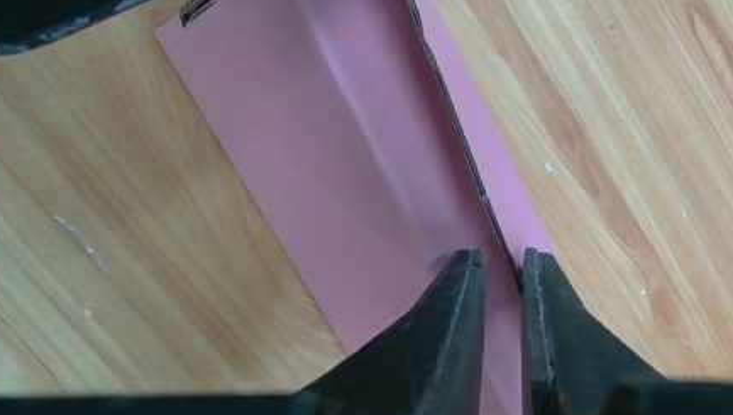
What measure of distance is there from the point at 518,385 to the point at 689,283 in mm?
174

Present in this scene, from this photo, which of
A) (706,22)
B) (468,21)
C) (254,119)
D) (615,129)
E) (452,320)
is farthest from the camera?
(706,22)

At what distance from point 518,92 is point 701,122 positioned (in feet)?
0.324

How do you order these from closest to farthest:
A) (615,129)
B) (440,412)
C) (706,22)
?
(440,412)
(615,129)
(706,22)

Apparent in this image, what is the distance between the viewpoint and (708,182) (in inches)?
11.68

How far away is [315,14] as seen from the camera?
0.142m

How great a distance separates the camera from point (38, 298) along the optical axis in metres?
0.197

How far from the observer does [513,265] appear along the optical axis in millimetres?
144

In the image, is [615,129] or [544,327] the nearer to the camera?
[544,327]

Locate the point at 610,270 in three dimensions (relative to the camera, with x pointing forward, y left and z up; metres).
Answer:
(0.274, -0.095, -0.025)

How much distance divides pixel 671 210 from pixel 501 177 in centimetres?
17.2

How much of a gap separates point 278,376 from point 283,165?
6.8 cm

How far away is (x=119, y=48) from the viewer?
20.4 centimetres

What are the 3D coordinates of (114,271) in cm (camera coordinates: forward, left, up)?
(20.4, 6.4, -1.6)

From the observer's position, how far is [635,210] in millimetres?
280

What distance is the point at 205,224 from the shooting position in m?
0.213

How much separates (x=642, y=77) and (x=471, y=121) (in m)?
0.168

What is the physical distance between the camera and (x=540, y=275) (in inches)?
4.84

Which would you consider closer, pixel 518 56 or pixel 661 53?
pixel 518 56

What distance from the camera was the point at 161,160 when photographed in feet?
0.684

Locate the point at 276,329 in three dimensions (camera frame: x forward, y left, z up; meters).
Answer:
(0.221, 0.025, -0.035)

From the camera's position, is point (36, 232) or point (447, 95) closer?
point (447, 95)

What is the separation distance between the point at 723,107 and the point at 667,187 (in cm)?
5.1
